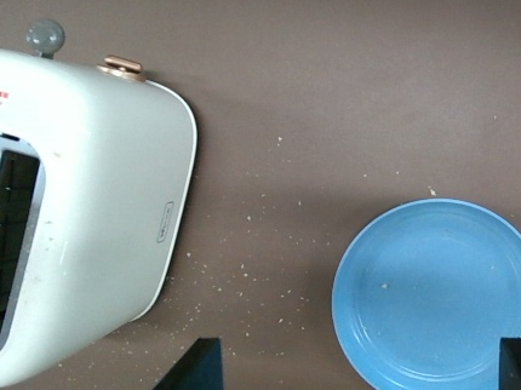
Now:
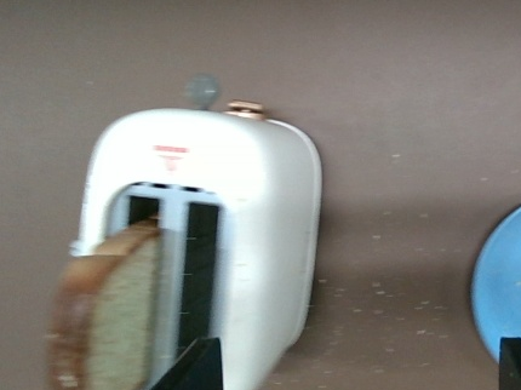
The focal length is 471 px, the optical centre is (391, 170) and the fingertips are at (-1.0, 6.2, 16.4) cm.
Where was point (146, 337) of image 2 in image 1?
out of view
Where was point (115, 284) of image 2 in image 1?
out of view
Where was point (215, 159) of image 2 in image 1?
[37, 108]
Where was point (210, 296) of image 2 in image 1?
[19, 252]
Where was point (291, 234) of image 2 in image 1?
[130, 200]
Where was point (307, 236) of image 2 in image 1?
[168, 206]
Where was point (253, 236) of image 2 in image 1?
[66, 195]
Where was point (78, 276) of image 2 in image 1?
out of view
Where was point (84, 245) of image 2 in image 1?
out of view
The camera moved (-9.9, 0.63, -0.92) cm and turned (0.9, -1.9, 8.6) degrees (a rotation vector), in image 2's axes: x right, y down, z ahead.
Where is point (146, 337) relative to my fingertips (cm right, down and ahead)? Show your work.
Same point in image 1: out of view, so can't triangulate
Depth: about 30.7 cm
Right of the camera: about -16.2 cm
Down from the camera: about 11.0 cm
From the fingertips = (right, down, depth) - fingertips = (-16.2, 11.0, 30.7) - (-1.0, 6.2, 16.4) = (-15.2, 4.8, 14.3) cm
Would closing now pinch that exact spot? no
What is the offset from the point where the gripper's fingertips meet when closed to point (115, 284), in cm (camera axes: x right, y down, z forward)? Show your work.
Same point in image 1: out of view, so can't triangulate
Depth: about 27.0 cm
Right of the camera: about -16.0 cm
Down from the camera: about 6.7 cm
From the fingertips = (right, down, depth) - fingertips = (-16.0, 6.7, 27.0) - (-1.0, 6.2, 16.4) = (-15.0, 0.5, 10.6) cm
Would closing now pinch that exact spot? no
